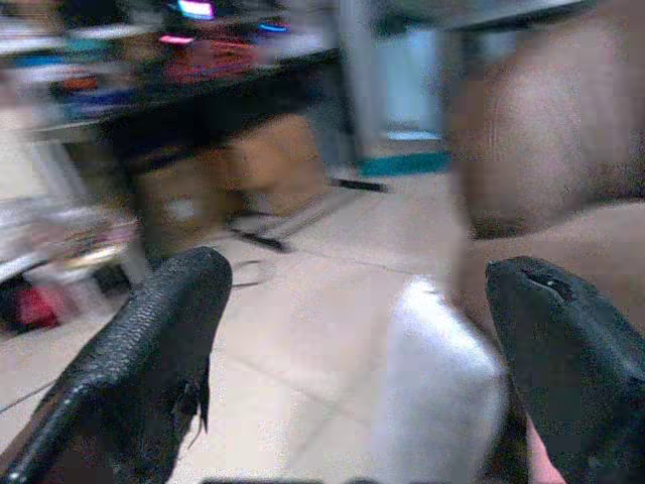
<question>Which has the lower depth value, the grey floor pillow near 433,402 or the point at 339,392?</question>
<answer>The grey floor pillow near 433,402 is nearer.</answer>
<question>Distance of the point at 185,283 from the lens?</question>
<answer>Looks like 0.076 metres.</answer>
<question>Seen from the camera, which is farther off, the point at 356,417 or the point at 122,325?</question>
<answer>the point at 356,417</answer>
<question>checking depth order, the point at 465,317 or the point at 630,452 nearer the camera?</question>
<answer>the point at 630,452</answer>
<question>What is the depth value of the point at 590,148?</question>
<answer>The depth is 0.747 metres.</answer>
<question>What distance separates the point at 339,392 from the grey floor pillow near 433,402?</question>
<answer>About 0.456 metres apart.</answer>
